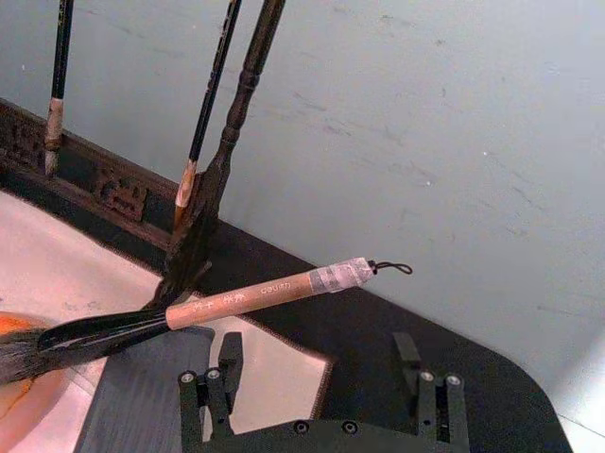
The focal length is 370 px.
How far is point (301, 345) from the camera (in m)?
0.342
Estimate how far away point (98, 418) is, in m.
0.186
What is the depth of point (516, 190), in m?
0.392
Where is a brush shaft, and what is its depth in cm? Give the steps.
Position in the image: (352, 273)
Edge pixels: (166, 321), (370, 268)
Apparent size = √((370 − 166)² + (321 − 268)²) = 211 px
Actual size ≈ 11.5 cm
Distance from the camera = focal length × actual size / apparent size = 370 × 11.5 / 211 = 20.2 cm
